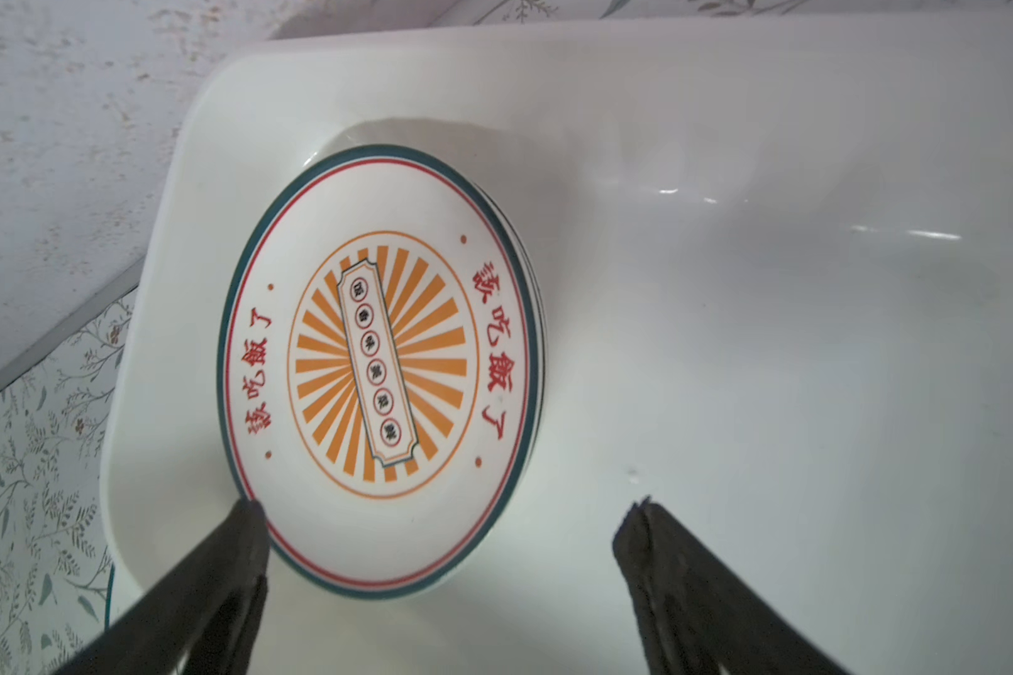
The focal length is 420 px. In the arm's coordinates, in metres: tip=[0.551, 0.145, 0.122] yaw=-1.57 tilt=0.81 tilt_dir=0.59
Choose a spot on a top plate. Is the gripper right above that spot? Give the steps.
Top plate: at (379, 364)
Where the gripper would land: (569, 461)
Gap right in the image: about -0.072 m
Gap up in the image: about 0.036 m
Image right, in the arm's axes = (cos(yaw), sin(yaw)) = (cos(-1.57), sin(-1.57)) = (0.001, -1.000)
Image up, in the arm's axes = (-sin(yaw), cos(yaw)) = (1.000, 0.001)
Move = gap right * image right + gap up * image up = -0.072 * (0.001, -1.000) + 0.036 * (1.000, 0.001) = (0.036, 0.072) m
Target = tip + move = (0.551, 0.145) + (0.036, 0.072) = (0.587, 0.217) m
Distance to move = sqrt(0.036^2 + 0.072^2) = 0.080 m
Lined up (within 0.02 m)? 0.080 >= 0.02, so no
